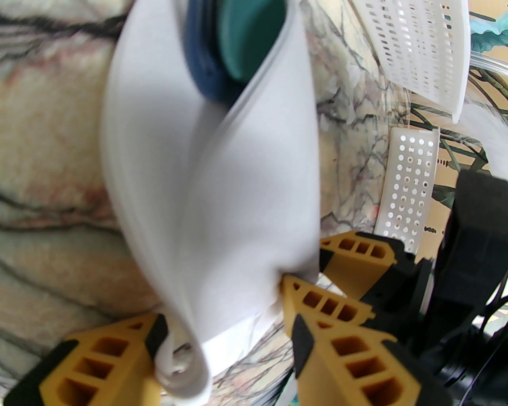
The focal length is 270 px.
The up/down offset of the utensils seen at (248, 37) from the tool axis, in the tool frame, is 9.4 cm up.
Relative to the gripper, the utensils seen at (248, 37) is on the right.
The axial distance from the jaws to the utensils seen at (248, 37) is 3.1 cm.
